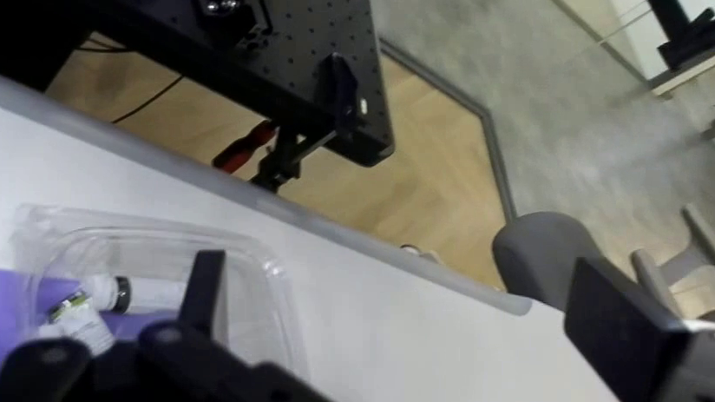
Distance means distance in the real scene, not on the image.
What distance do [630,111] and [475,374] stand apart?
4097 millimetres

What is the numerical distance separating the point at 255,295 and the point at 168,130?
1049mm

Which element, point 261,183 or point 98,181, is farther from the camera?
point 261,183

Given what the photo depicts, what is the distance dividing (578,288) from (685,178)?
4.752 m

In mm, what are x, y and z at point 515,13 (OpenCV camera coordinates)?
(872, -1049, 3698)

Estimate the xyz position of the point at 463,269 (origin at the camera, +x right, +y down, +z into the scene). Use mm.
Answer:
(336, 221, 2101)

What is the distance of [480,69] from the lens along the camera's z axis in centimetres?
296.0

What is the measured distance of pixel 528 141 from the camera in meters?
2.953

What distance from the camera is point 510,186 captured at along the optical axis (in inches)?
102.47

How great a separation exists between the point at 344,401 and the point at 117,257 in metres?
0.211

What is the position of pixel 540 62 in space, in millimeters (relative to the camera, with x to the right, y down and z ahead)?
(973, -750, 3587)

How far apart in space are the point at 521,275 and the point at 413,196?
2.298 feet

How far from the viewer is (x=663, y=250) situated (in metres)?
3.480

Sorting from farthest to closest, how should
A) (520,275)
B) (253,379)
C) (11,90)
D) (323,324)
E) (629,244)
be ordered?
(629,244)
(520,275)
(323,324)
(11,90)
(253,379)

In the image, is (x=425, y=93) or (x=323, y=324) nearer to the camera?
(x=323, y=324)

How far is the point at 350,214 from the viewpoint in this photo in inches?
71.65

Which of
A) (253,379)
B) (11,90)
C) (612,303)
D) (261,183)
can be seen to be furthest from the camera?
(261,183)

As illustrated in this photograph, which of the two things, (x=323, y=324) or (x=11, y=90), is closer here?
(x=11, y=90)

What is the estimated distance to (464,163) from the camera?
96.80 inches

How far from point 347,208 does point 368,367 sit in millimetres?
1294

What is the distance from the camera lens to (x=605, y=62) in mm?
4493

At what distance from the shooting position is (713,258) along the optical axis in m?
1.673

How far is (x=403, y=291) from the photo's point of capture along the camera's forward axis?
623mm
